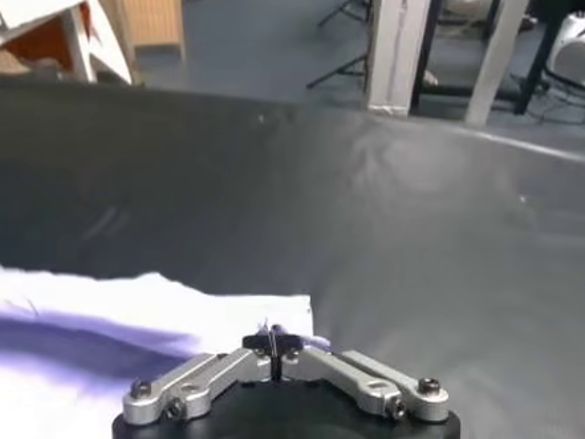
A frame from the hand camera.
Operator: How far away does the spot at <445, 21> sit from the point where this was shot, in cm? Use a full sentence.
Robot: Along the camera's viewing axis, the spot at <445, 21> is 312.9 cm out.
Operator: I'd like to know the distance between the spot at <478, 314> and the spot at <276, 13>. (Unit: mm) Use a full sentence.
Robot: Going straight from the spot at <478, 314> to the spot at <276, 13> covers 3395 mm.
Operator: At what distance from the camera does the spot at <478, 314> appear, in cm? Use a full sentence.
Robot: Seen from the camera, the spot at <478, 314> lies at a depth of 32.7 cm.
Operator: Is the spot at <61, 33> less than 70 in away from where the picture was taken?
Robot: yep
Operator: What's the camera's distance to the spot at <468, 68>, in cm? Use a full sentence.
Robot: The estimated depth of the spot at <468, 68> from the camera is 262.6 cm.
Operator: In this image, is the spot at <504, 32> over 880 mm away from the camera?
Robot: yep
